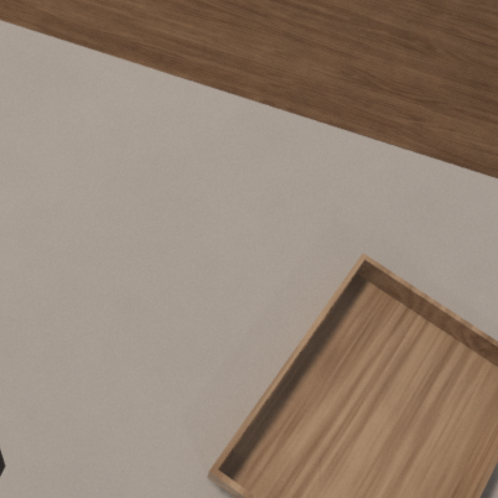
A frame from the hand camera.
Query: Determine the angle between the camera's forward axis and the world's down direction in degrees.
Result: 27
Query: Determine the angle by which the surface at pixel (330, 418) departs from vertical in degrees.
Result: 90
